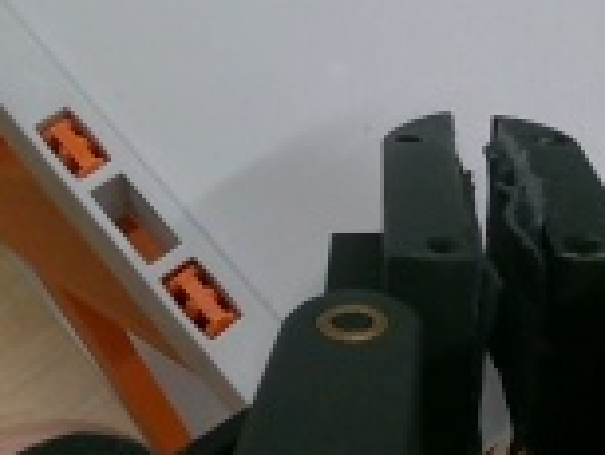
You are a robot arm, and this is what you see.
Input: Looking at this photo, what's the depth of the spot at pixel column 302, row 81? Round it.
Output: around 0.12 m
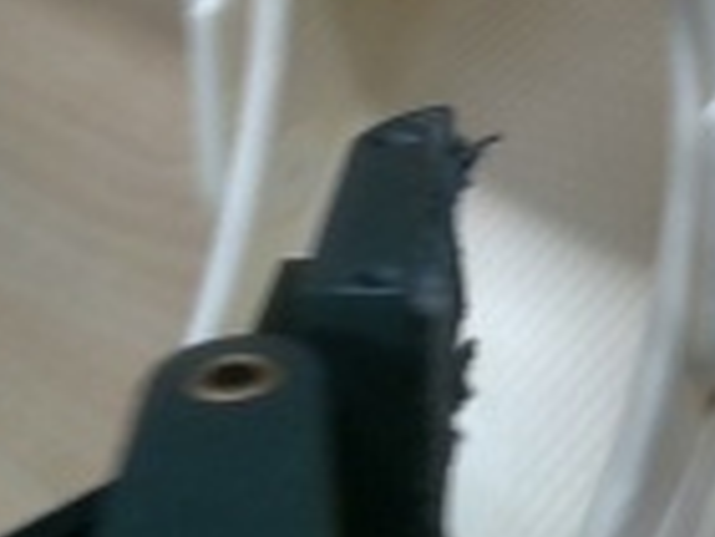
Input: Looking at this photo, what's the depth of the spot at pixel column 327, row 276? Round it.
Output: around 0.08 m
